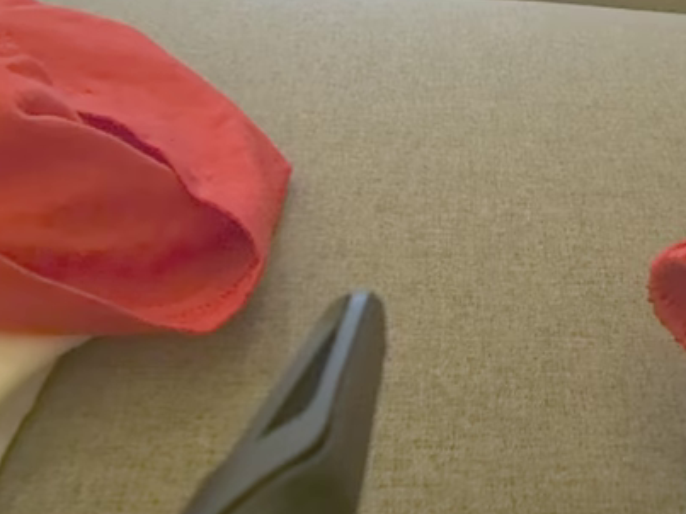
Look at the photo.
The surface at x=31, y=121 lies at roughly 22 cm from the camera.
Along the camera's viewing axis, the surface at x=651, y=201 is 27 cm out.
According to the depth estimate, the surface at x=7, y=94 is 22 cm from the camera.
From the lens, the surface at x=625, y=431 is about 21 cm away.
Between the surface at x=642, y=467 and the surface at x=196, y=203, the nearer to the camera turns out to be the surface at x=642, y=467.
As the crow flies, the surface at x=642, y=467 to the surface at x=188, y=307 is 12 cm.
